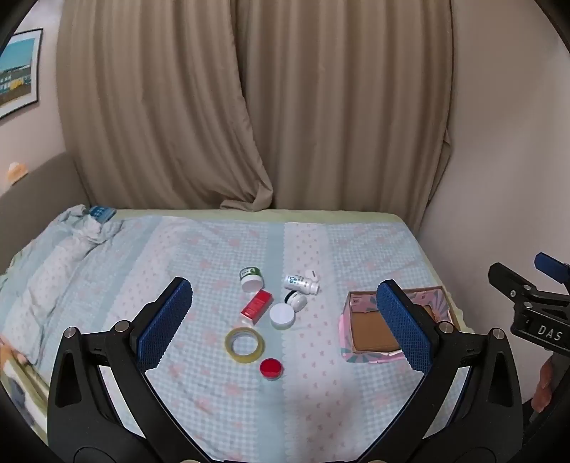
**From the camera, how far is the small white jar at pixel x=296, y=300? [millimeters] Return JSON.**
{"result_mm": 614}

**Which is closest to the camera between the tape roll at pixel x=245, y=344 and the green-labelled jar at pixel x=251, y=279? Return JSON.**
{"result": "tape roll"}

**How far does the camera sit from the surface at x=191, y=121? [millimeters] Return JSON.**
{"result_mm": 772}

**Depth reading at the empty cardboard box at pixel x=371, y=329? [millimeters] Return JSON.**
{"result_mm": 544}

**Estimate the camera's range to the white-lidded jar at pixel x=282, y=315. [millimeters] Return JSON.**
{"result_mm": 578}

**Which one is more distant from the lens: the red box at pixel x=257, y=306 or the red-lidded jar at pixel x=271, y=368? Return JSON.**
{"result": "red box"}

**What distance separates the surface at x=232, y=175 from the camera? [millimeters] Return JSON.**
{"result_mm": 923}

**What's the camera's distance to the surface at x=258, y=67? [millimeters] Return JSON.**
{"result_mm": 677}

